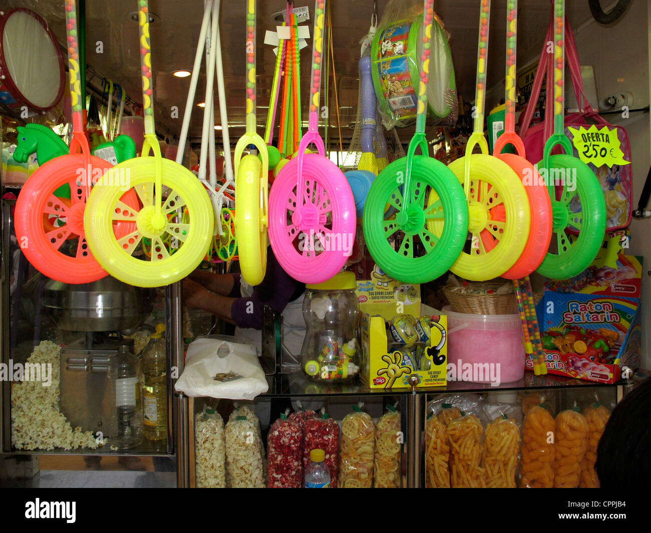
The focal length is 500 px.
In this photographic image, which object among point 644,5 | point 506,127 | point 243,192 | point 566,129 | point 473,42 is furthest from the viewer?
point 473,42

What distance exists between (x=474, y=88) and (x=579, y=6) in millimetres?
576

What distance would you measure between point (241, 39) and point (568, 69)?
40.9 inches

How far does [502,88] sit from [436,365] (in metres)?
1.32

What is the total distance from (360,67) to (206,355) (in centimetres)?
88

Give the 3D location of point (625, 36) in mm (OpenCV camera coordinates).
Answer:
(886, -678, 1478)

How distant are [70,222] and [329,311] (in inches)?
31.2

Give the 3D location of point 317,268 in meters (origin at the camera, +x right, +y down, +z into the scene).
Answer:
(-0.01, 0.00, 0.87)

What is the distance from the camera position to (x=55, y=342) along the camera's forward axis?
1375 mm

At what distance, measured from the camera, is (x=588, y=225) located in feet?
3.12

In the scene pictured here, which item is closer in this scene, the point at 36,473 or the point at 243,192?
the point at 243,192

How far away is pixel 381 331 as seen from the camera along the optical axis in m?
1.35

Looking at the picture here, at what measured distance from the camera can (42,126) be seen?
100 centimetres

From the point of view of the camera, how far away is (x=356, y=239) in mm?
1226

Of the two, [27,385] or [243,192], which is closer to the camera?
[243,192]

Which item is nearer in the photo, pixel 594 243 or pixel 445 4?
pixel 594 243

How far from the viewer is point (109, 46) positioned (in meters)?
1.70

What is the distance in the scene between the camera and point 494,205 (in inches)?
36.7

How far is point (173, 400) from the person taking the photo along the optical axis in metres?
1.29

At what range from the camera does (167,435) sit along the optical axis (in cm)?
133

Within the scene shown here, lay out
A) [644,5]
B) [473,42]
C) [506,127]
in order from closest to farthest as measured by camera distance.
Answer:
1. [506,127]
2. [644,5]
3. [473,42]

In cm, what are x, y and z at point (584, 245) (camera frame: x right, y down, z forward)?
(49, -4, 95)

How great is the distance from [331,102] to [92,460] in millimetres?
1669
